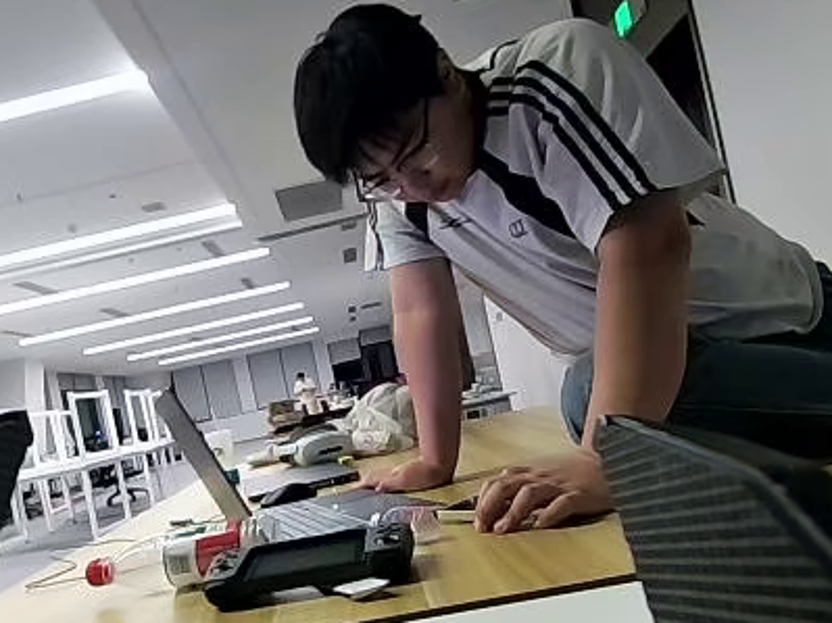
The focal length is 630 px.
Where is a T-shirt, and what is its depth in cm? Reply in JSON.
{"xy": [582, 126], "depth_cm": 77.2}
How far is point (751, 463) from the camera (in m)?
0.062
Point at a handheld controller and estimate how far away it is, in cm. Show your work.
Pixel: (340, 557)
Edges: (205, 582), (411, 549)
Apparent size = √((411 - 205)² + (582 - 549)²) = 209 px
Actual size ≈ 19.5 cm
Distance = focal length · actual size / apparent size = 630 · 19.5 / 209 = 58.8 cm
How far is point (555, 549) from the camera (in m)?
0.564
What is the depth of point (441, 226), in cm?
99.9
